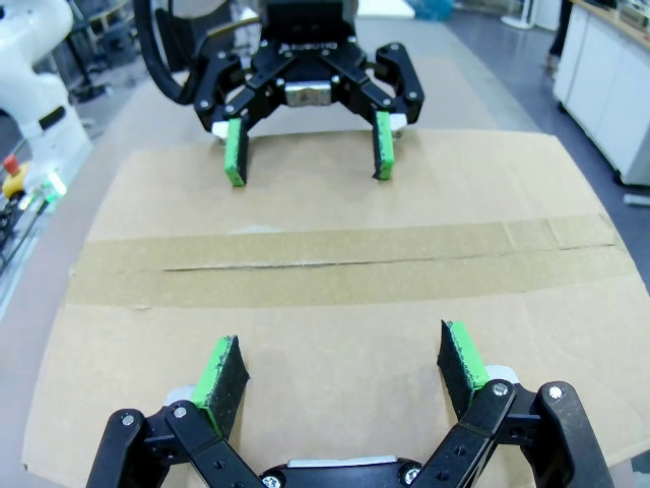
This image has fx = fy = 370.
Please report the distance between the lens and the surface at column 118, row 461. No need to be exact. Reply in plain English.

The range from the camera to the surface at column 118, row 461 is 8cm.

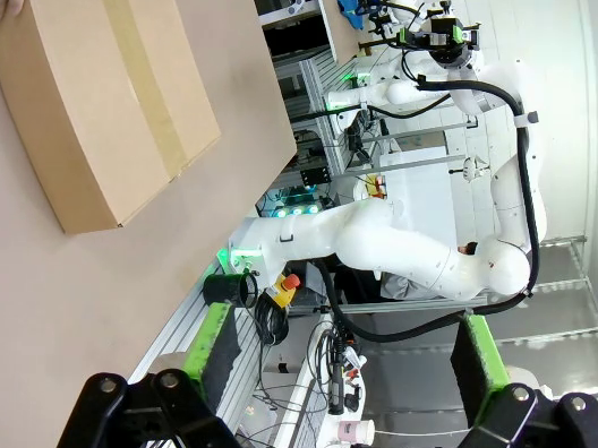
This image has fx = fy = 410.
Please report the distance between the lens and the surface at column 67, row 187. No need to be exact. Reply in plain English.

The range from the camera to the surface at column 67, row 187 is 39cm.

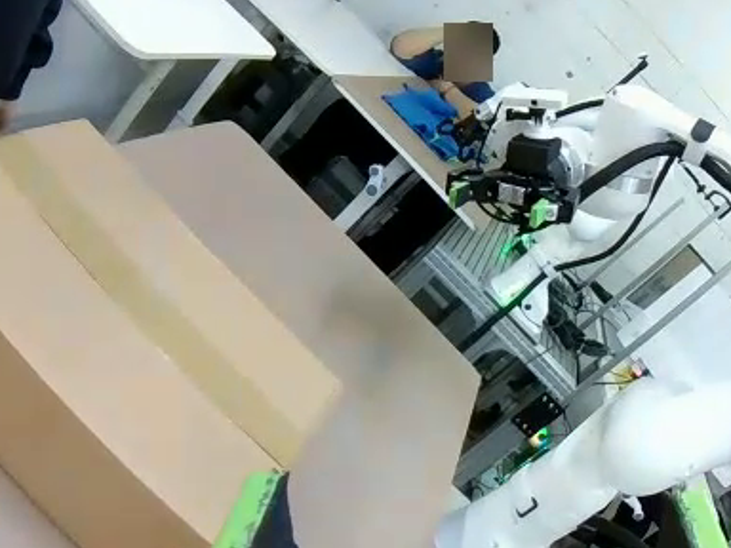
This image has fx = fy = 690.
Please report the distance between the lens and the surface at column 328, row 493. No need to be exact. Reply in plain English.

The range from the camera to the surface at column 328, row 493 is 69cm.

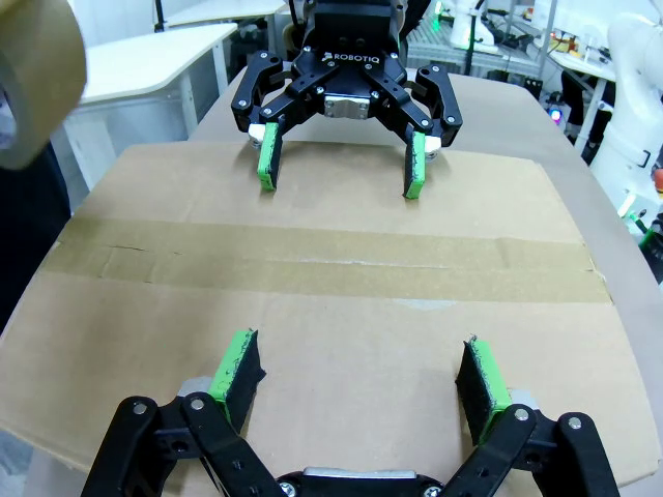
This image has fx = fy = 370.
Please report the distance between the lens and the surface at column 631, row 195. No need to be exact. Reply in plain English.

The range from the camera to the surface at column 631, row 195 is 64cm.

